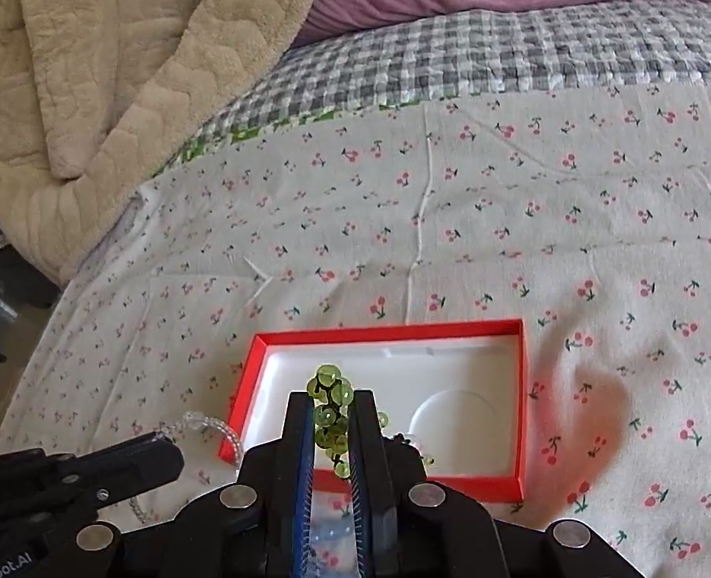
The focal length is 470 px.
What distance is pixel (x=598, y=403) from the camera at (cm)? Round it. Tell me briefly.
Answer:
The estimated depth of pixel (x=598, y=403) from the camera is 25cm.
What's the depth to pixel (x=271, y=131) (cm)? Round it. Tell me briefly.
Answer:
The camera is separated from pixel (x=271, y=131) by 50cm.
Pixel (x=302, y=506) is how far from the camera (cm)? Round it. Tell me briefly.
Answer:
The depth of pixel (x=302, y=506) is 8cm.
Work out how far pixel (x=361, y=431) is from the camera's viewpoint. (Unit: cm) Round it. Answer in a sentence.
Answer:
As far as I can tell, pixel (x=361, y=431) is 10cm from the camera.
